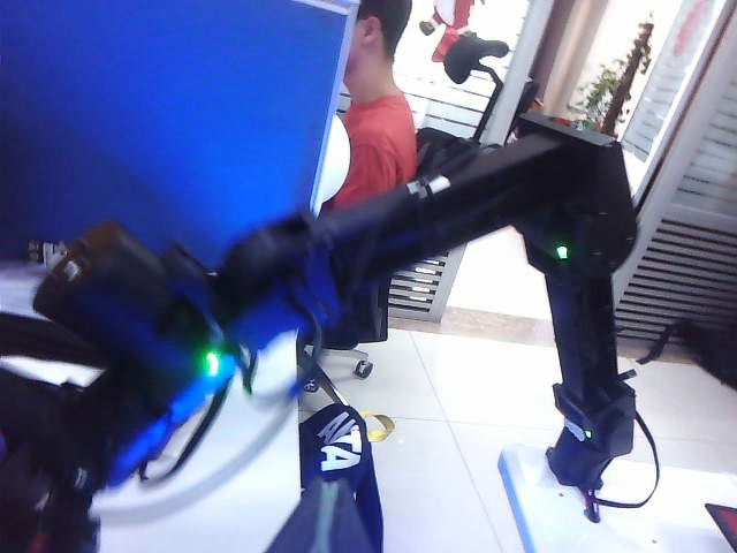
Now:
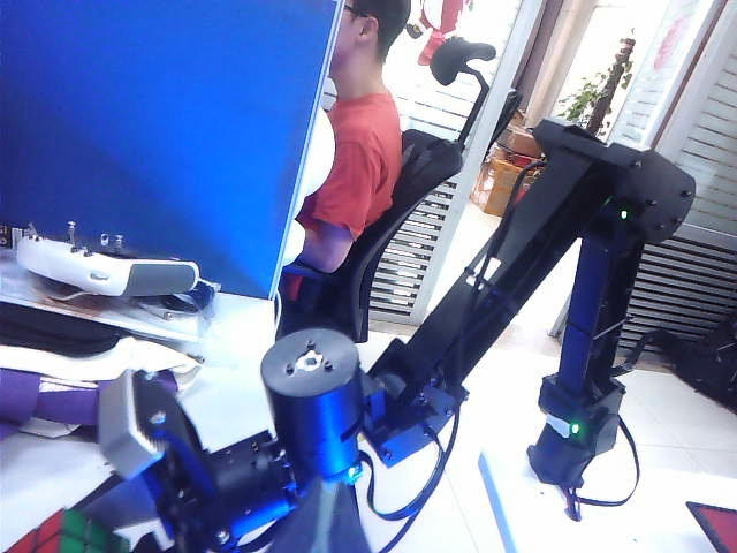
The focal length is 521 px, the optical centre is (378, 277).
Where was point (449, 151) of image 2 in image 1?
[465, 149]
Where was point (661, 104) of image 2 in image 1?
[681, 91]
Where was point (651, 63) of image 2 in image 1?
[670, 49]
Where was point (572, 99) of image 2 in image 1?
[591, 87]
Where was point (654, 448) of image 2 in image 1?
[680, 441]
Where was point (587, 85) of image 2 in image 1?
[606, 73]
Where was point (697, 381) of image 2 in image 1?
[723, 373]
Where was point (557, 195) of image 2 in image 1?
moved
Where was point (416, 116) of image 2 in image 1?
[431, 113]
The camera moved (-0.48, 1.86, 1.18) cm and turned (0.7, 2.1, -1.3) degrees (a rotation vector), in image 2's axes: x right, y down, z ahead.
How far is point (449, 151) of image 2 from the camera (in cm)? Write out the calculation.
Match in image 1: (465, 149)
Lens distortion: small
Corrected for the turn = (465, 149) rotated by (-0.7, -2.1, 1.3) degrees = (448, 158)
Parallax in y = 158 - 151 = 7 px, too small to triangulate
Depth by eye ≈ 141.3 cm
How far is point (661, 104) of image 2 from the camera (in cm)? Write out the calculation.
Match in image 1: (681, 91)
Lens distortion: small
Corrected for the turn = (681, 91) rotated by (-0.7, -2.1, 1.3) degrees = (659, 108)
Parallax in y = 108 - 104 = 4 px, too small to triangulate
Depth by eye ≈ 255.7 cm
